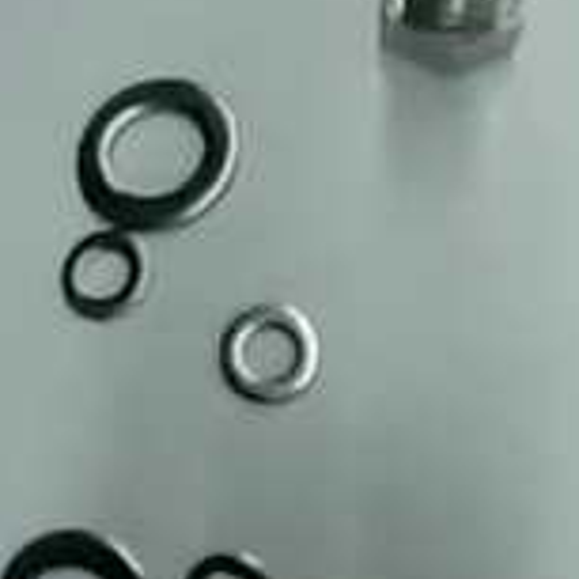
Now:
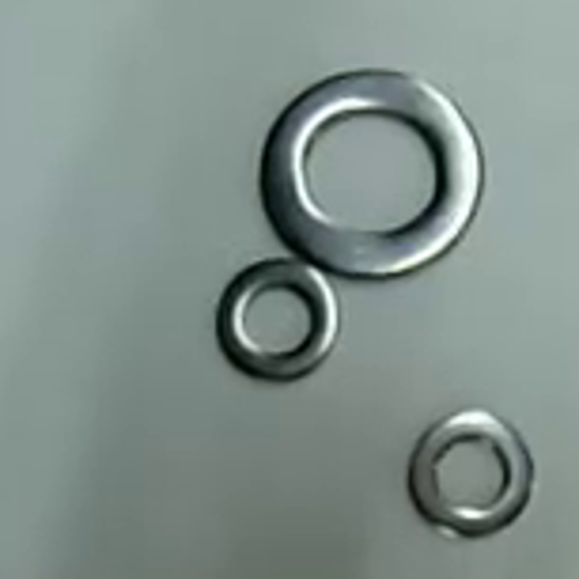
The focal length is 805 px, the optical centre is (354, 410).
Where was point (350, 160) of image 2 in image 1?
[141, 148]
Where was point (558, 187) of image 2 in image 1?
[301, 128]
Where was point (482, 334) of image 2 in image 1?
[261, 248]
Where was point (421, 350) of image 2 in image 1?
[218, 270]
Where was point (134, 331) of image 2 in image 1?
[10, 309]
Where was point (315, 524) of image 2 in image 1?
[164, 418]
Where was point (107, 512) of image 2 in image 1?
[11, 449]
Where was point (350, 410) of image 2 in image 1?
[173, 327]
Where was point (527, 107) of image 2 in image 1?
[269, 77]
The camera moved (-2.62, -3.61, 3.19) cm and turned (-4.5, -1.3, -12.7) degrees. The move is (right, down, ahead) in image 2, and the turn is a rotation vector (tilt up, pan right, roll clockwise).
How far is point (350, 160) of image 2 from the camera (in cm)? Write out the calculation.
Match in image 1: (141, 148)
Lens distortion: too large to triangulate
Estimated depth ≈ 12.6 cm
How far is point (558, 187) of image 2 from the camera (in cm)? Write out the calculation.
Match in image 1: (301, 128)
Lens distortion: too large to triangulate
Estimated depth ≈ 12.6 cm
